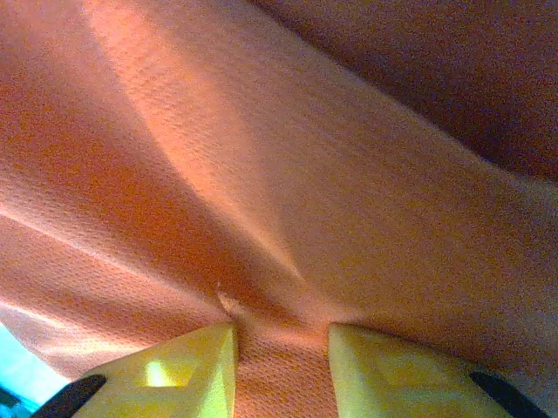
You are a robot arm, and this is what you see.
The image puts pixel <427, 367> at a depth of 0.07 m.
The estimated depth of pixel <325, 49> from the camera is 0.06 m.
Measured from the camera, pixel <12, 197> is 0.09 m away.
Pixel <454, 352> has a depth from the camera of 0.08 m.
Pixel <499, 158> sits 0.06 m from the camera.
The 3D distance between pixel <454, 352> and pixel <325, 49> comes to 0.07 m.
